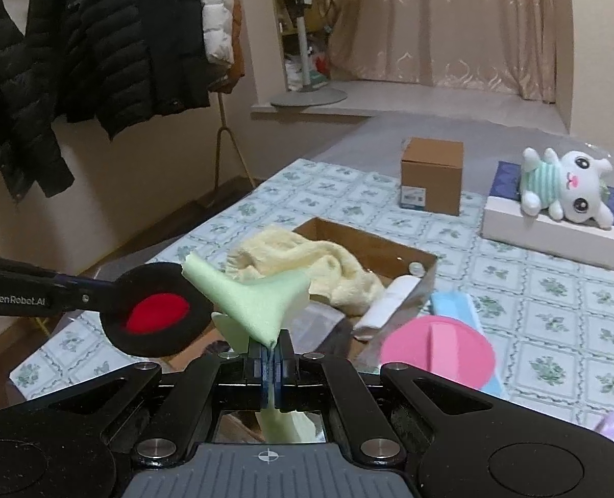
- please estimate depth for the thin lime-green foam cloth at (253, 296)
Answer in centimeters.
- 13.2 centimeters
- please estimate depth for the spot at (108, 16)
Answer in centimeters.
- 80.3 centimeters
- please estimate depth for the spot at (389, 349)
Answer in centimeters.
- 29.1 centimeters
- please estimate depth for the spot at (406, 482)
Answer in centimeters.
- 5.0 centimeters
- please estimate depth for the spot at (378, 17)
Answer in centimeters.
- 195.5 centimeters
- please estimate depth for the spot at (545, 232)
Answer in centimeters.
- 56.6 centimeters
